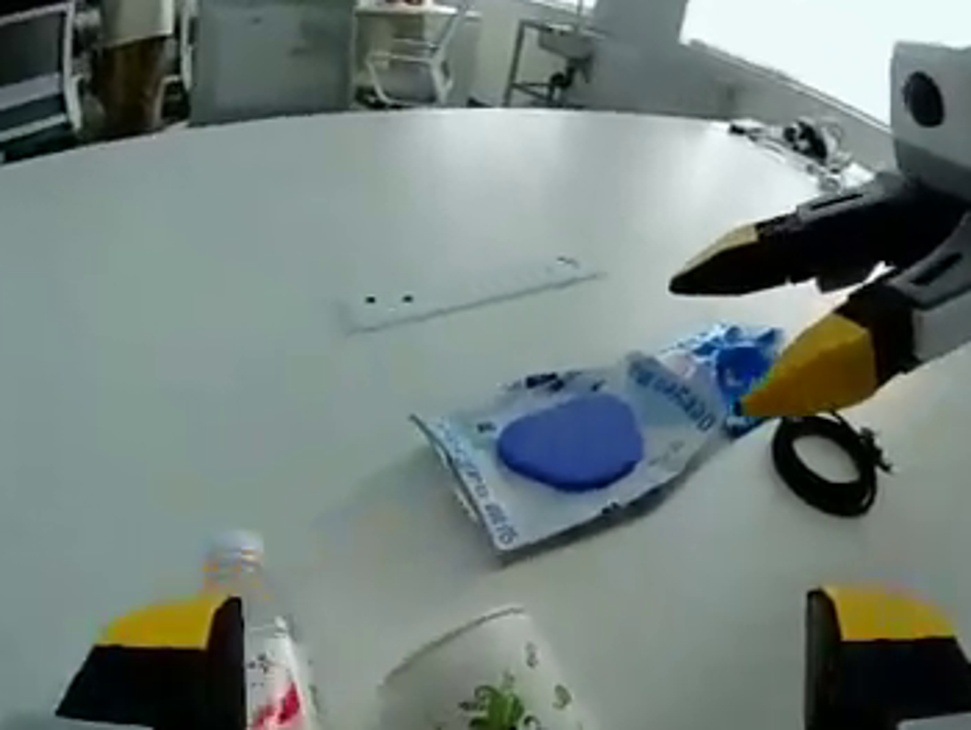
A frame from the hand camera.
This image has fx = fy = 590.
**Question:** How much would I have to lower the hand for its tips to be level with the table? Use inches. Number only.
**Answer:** 6.7

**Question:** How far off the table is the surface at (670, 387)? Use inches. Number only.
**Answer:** 1.0

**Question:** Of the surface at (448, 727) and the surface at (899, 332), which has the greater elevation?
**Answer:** surface at (899, 332)

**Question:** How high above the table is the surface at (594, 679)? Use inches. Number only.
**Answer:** 0.0

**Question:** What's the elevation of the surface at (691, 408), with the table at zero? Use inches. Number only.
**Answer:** 0.9

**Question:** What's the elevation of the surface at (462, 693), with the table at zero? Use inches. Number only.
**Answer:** 2.3

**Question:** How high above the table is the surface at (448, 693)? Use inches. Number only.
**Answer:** 2.2

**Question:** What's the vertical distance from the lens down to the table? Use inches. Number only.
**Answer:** 11.1

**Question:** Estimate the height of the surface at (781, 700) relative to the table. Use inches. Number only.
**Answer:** 0.0

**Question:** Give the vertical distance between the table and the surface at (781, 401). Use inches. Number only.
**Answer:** 7.1

